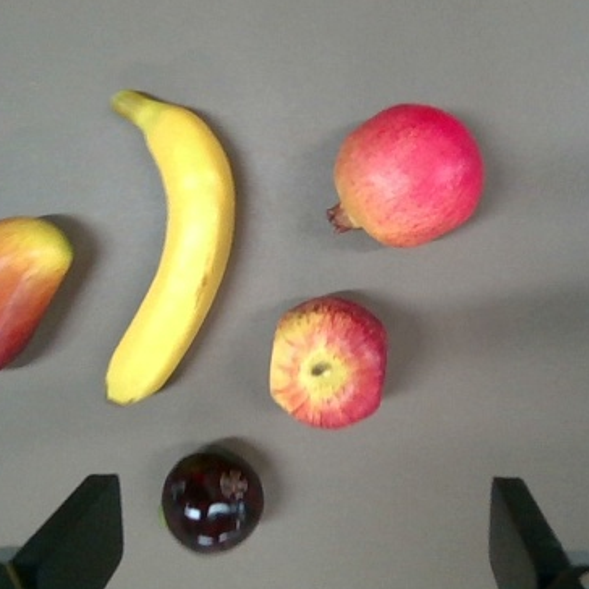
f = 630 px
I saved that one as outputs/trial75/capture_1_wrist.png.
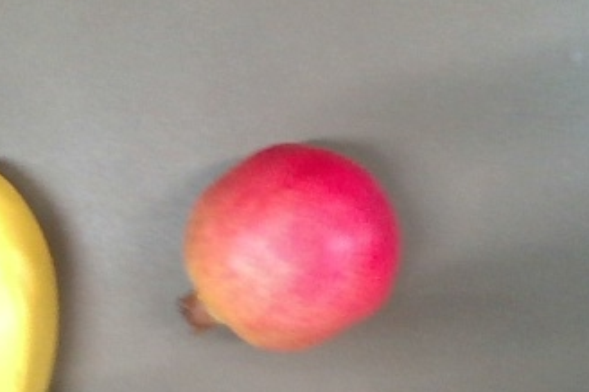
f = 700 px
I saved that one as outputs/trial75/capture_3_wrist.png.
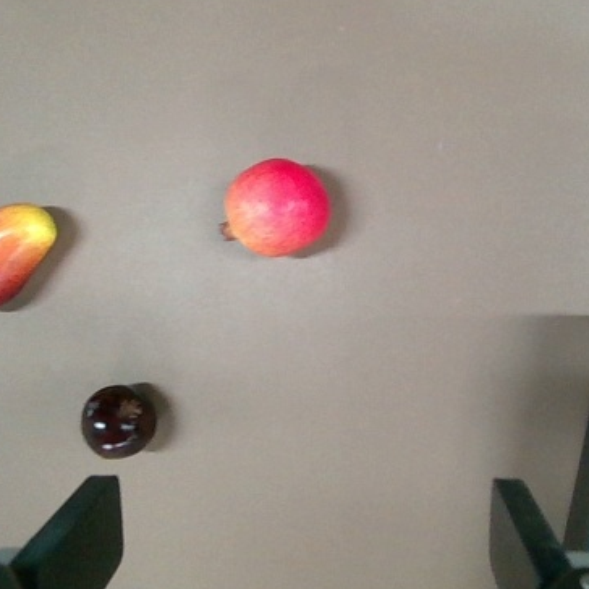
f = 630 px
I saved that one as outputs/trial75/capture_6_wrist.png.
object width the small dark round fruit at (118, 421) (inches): 2.3
